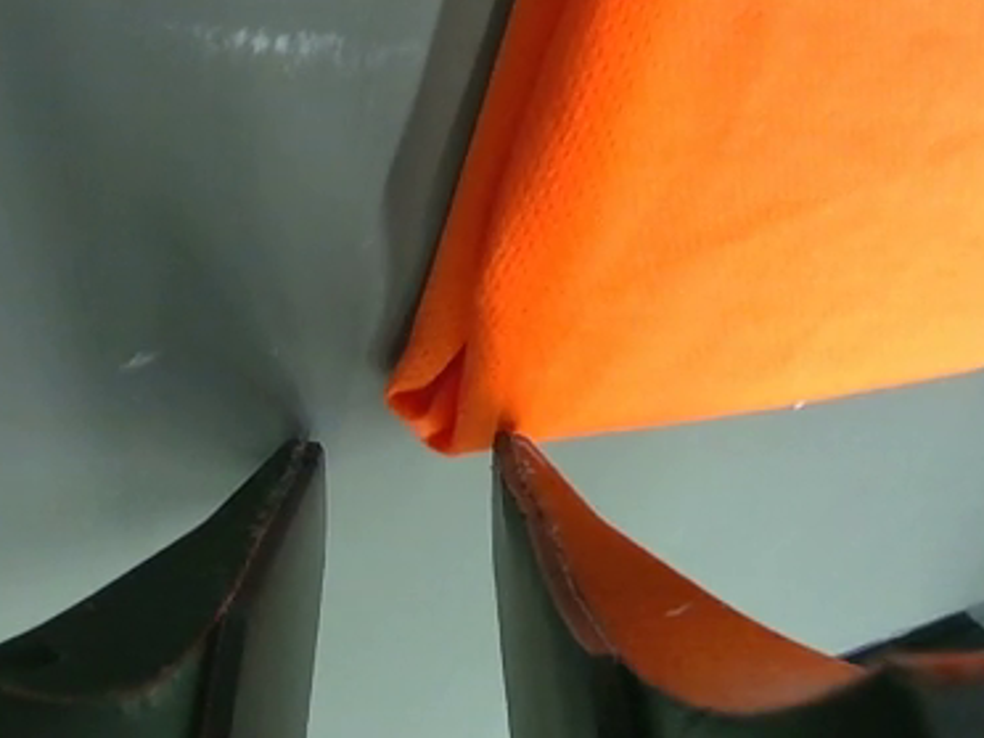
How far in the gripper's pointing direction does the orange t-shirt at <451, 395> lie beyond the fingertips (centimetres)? 0.5
